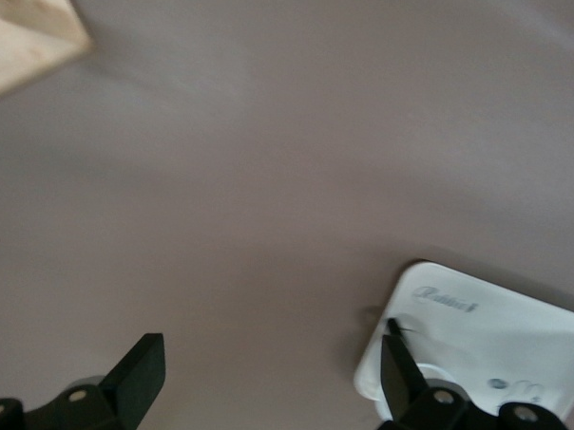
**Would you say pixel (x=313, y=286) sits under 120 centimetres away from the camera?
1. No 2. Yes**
2

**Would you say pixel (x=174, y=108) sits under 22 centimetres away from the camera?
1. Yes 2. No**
2

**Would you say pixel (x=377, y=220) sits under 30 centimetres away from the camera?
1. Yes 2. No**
2

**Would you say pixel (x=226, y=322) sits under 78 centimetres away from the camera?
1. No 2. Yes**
2

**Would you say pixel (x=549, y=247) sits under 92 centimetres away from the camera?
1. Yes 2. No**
1

